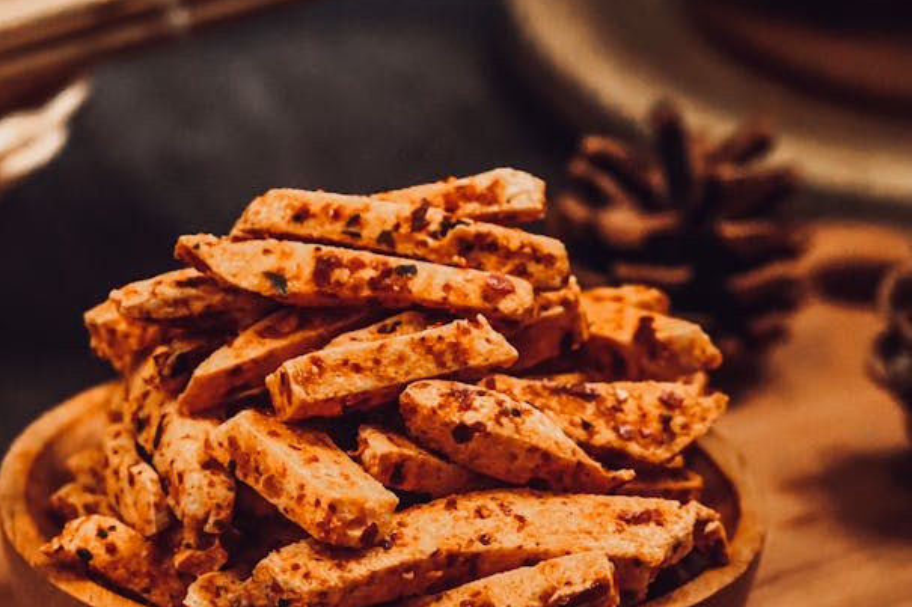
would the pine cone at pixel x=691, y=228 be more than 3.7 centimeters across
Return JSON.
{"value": true}
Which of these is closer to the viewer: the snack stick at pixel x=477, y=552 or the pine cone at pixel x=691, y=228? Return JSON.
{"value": "snack stick"}
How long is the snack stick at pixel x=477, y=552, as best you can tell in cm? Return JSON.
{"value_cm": 8.8}
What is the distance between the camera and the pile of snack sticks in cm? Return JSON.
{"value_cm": 55.0}
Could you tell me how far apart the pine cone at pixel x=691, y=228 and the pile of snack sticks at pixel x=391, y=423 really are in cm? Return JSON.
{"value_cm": 16.6}
